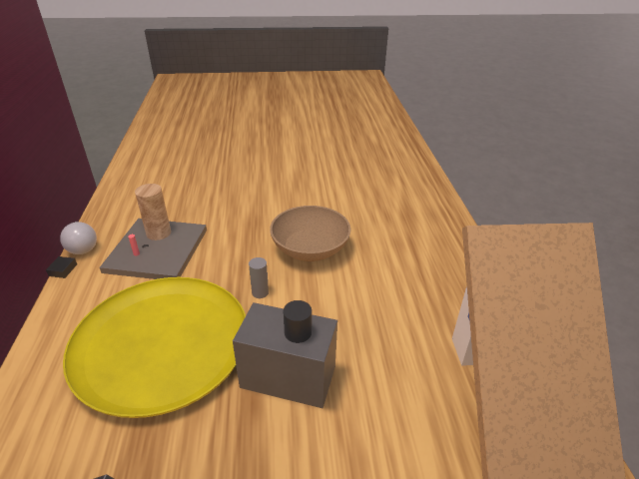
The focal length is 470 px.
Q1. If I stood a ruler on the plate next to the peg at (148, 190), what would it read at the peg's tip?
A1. 69 millimetres

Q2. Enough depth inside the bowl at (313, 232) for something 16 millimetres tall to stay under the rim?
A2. Yes

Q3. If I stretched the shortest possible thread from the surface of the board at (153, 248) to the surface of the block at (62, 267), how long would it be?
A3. 38 millimetres

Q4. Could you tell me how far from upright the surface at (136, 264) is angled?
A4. 90°

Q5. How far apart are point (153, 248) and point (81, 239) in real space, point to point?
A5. 88 millimetres

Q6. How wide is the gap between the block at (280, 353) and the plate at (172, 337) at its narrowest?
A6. 8 millimetres

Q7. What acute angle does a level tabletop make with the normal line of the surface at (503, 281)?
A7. 47°

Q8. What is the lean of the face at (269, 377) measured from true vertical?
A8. 0°

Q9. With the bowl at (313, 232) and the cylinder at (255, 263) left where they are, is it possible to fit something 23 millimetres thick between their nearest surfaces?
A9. Yes

